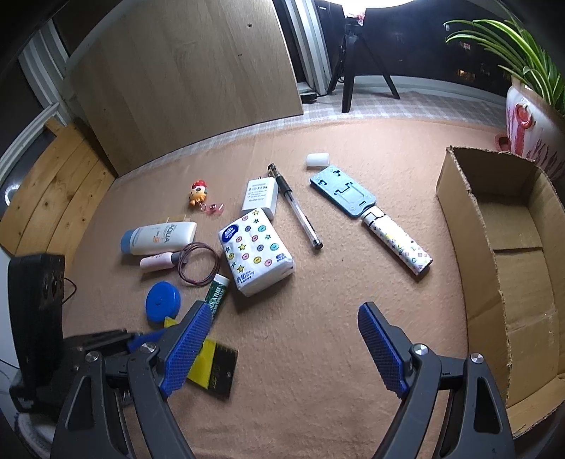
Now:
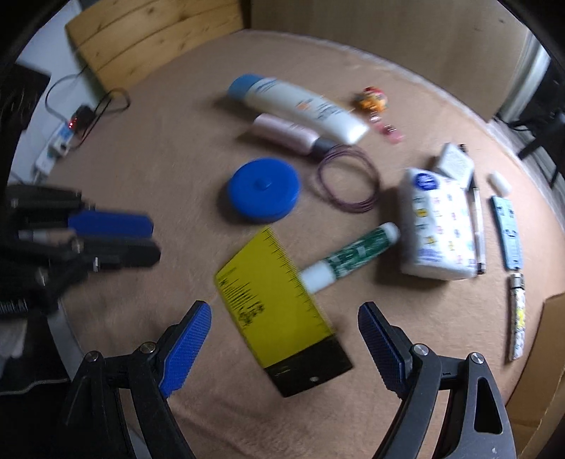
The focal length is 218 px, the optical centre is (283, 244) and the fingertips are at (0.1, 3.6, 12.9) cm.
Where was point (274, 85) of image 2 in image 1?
[139, 234]
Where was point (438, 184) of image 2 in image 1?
[238, 227]
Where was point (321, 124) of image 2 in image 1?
[169, 244]
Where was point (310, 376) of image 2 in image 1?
[226, 374]
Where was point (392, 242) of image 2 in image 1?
[225, 285]
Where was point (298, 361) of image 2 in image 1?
[215, 370]
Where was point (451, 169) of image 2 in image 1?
[251, 202]
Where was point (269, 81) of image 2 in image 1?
[136, 232]
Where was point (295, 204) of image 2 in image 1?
[180, 300]
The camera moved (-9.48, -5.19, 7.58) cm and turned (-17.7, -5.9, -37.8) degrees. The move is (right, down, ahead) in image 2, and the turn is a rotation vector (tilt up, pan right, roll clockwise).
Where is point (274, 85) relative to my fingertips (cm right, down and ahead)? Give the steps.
Same point in image 1: (139, 234)
Lens distortion: too large to triangulate
Estimated depth: about 16.7 cm
Right of the camera: about -0.9 cm
Down from the camera: about -15.2 cm
Offset = (right, down, depth) - fingertips = (-0.9, -15.2, 16.7) - (0.1, 3.6, 12.9) = (-1.0, -18.8, 3.8) cm
Between the fingers? no
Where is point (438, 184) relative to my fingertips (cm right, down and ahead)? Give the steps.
Same point in image 1: (238, 227)
Lens distortion: too large to triangulate
Estimated depth: about 12.2 cm
Right of the camera: about 11.0 cm
Down from the camera: about -4.2 cm
Offset = (right, down, depth) - fingertips = (11.0, -4.2, 12.2) - (0.1, 3.6, 12.9) = (10.9, -7.8, -0.7) cm
Between the fingers? no
